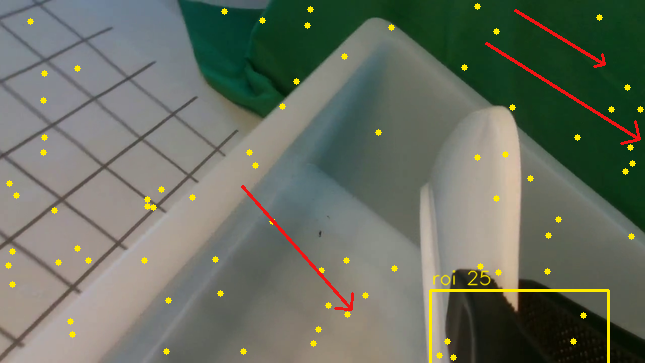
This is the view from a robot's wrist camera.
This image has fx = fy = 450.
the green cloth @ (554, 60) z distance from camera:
13.2 in
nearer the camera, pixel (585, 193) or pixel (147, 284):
Pixel (147, 284)
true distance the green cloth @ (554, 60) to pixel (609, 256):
6.2 in
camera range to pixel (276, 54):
15.4 in
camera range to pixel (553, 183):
13.5 in
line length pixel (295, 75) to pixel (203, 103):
3.4 in
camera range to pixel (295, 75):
15.5 in
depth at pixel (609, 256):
13.9 in
